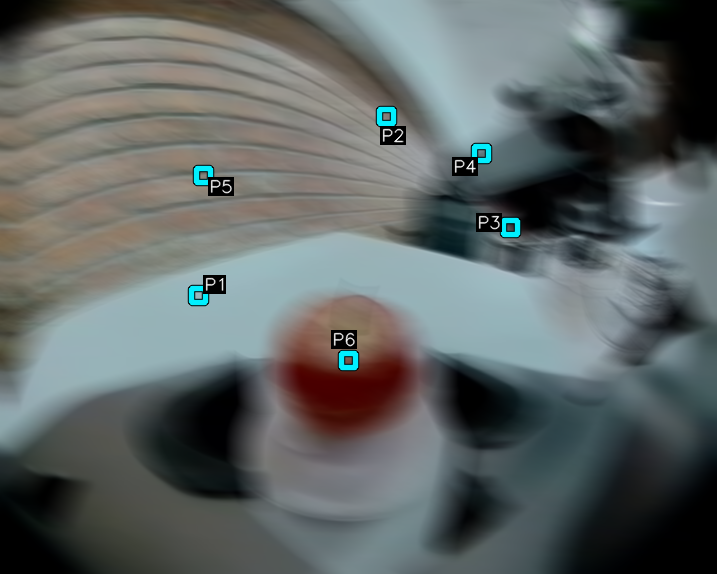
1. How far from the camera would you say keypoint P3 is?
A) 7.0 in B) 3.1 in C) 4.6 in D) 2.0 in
C
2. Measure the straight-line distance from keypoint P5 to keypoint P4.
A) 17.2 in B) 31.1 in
A
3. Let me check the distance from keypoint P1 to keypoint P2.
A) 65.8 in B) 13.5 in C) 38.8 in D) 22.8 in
C
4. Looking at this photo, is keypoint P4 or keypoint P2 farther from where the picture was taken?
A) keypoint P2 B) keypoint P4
A
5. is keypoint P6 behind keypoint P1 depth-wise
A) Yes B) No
B
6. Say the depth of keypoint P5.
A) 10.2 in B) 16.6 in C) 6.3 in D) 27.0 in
A
